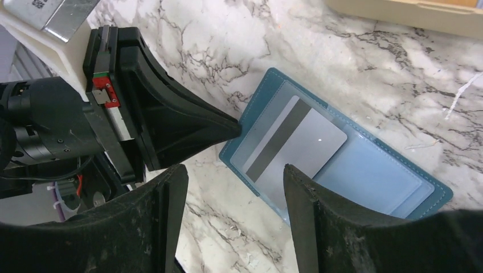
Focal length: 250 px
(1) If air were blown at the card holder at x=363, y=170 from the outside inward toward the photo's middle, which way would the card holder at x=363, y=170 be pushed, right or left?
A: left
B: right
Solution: A: left
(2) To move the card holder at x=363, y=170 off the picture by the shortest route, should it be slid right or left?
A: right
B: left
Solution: A: right
